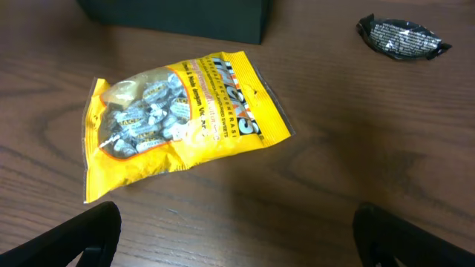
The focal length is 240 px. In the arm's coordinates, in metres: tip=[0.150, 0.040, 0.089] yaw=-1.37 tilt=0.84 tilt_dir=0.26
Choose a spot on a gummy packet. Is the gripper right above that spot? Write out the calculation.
Gummy packet: pixel (398, 38)
Spot straight below the gripper: (243, 229)
Error right in the image ≈ 0.148 m
Error up in the image ≈ 0.168 m
Image right, in the arm's axes = (cos(yaw), sin(yaw)) = (cos(-1.37), sin(-1.37)) = (0.199, -0.980)
Image up, in the arm's axes = (-sin(yaw), cos(yaw)) = (0.980, 0.199)
Move = error right · image right + error up · image up = 0.148 · (0.199, -0.980) + 0.168 · (0.980, 0.199) = (0.194, -0.112) m
Target = tip + move = (0.150, 0.040) + (0.194, -0.112) = (0.344, -0.072) m
Distance to move = √(0.194² + (-0.112)²) = 0.224 m
Lined up (within 0.02 m)? 0.224 ≥ 0.02, so no
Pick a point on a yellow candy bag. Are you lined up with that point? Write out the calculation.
Yellow candy bag: pixel (191, 113)
Spot straight below the gripper: (243, 229)
Error right in the image ≈ -0.038 m
Error up in the image ≈ 0.083 m
Image right, in the arm's axes = (cos(yaw), sin(yaw)) = (cos(-1.37), sin(-1.37)) = (0.199, -0.980)
Image up, in the arm's axes = (-sin(yaw), cos(yaw)) = (0.980, 0.199)
Move = error right · image right + error up · image up = -0.038 · (0.199, -0.980) + 0.083 · (0.980, 0.199) = (0.074, 0.054) m
Target = tip + move = (0.150, 0.040) + (0.074, 0.054) = (0.224, 0.094) m
Distance to move = √(0.074² + 0.054²) = 0.092 m
Lined up (within 0.02 m)? 0.092 ≥ 0.02, so no
